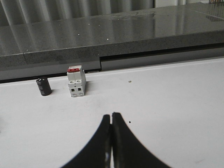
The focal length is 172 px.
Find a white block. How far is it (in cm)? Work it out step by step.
Pixel: (77, 81)
Opposite edges: (75, 65), (79, 96)
Size in the image = sqrt((79 - 75)^2 + (96 - 65)^2) = 31 px
Real size ≈ 8.4 cm
Depth = focal length * real size / size in the image = 172 * 8.4 / 31 = 46.6 cm
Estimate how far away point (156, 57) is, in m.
0.569
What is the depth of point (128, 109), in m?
0.397
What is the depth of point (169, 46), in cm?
53.9
